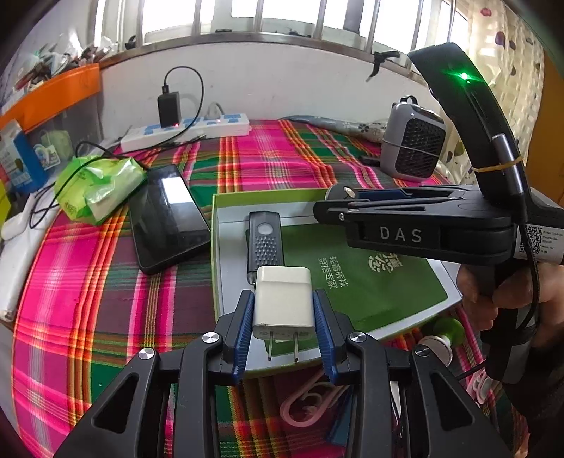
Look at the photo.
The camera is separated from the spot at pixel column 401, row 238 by 0.081 metres.
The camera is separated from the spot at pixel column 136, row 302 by 0.139 metres.
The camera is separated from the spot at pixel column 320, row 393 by 0.104 metres.
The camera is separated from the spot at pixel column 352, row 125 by 0.411 metres.
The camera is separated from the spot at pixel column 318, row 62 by 0.371 metres.
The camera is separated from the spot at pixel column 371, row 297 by 0.165 metres.
